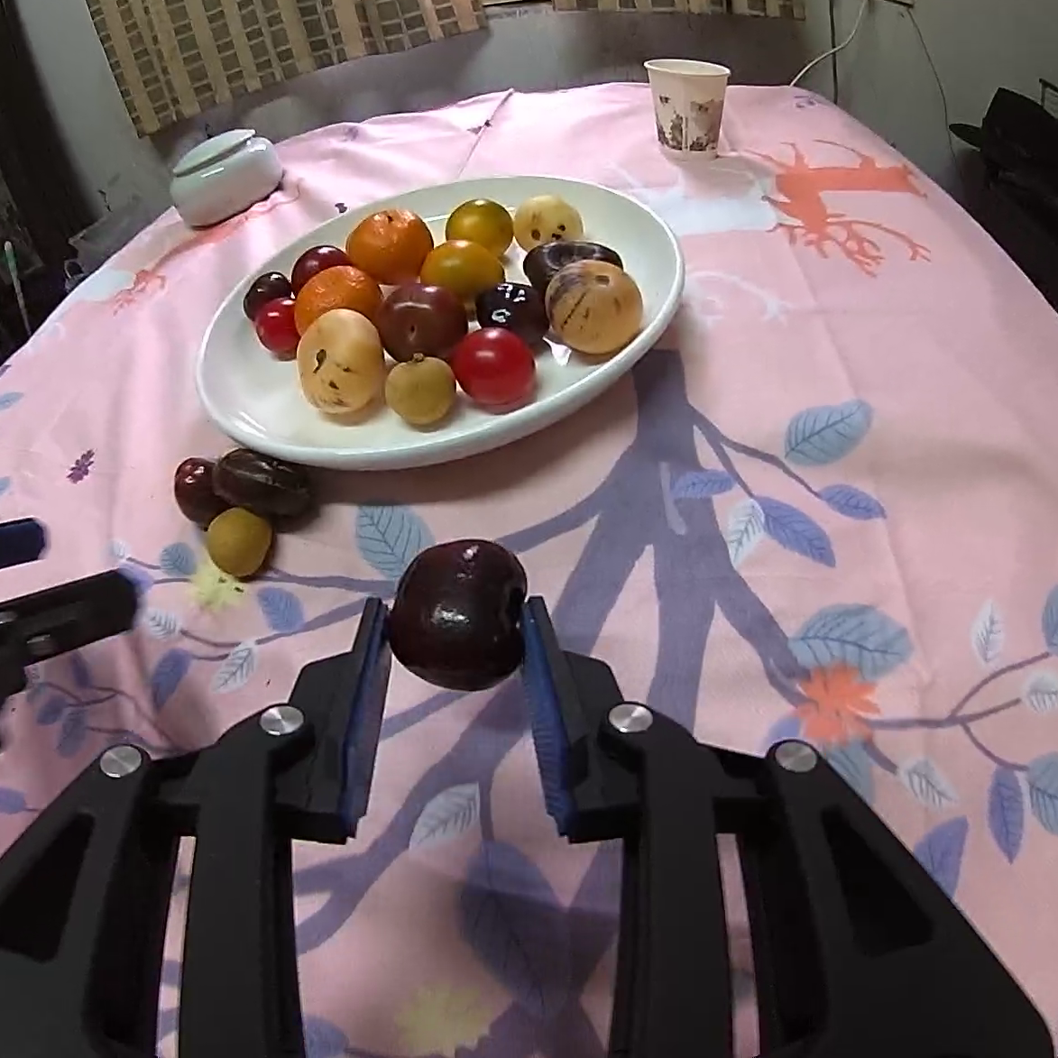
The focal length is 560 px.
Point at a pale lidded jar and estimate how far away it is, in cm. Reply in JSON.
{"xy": [223, 179], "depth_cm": 51.9}
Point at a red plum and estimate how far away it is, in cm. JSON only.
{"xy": [192, 485], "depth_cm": 22.2}
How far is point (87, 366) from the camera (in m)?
0.39
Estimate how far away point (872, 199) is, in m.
0.28
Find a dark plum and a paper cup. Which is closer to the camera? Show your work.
Dark plum: at (458, 626), depth ≈ 11.3 cm
Paper cup: at (686, 107), depth ≈ 34.9 cm
Depths: 11.3 < 34.9
Answer: dark plum
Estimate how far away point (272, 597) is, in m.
0.20
